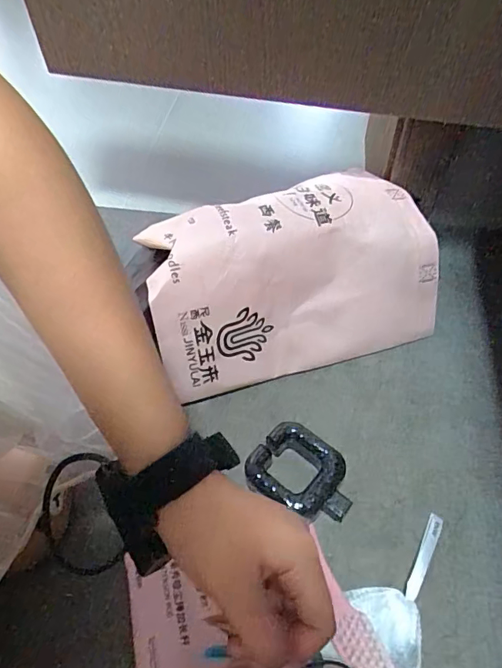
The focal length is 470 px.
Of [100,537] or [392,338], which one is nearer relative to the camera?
[100,537]

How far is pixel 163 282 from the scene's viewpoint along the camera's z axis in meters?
0.433

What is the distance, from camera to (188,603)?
0.382 meters

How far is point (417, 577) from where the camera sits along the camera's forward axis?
1.280 feet

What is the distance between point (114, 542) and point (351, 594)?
0.202 meters

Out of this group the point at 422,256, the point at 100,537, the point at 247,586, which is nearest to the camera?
the point at 247,586

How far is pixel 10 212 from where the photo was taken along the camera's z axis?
22.0cm

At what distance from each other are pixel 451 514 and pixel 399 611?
10.2 cm

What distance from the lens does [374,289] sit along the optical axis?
1.668 ft

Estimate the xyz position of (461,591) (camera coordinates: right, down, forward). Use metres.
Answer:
(0.179, 0.219, 0.395)

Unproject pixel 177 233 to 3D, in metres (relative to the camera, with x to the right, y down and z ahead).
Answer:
(-0.074, -0.102, 0.473)

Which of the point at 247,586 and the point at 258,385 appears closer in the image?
the point at 247,586

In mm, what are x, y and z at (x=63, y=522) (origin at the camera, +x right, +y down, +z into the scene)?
(-151, 151, 374)

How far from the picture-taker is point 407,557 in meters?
0.407

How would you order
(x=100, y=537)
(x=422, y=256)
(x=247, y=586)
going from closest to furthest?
(x=247, y=586), (x=100, y=537), (x=422, y=256)

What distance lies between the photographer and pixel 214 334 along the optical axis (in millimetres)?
468

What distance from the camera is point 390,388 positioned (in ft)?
1.675

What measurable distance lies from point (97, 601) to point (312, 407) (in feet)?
0.866

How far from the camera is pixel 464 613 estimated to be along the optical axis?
0.385 meters

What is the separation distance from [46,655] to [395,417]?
14.66 inches

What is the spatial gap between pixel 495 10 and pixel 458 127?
16.5 centimetres

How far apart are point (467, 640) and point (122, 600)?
0.279 m

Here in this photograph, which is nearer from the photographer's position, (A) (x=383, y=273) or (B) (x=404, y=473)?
(B) (x=404, y=473)
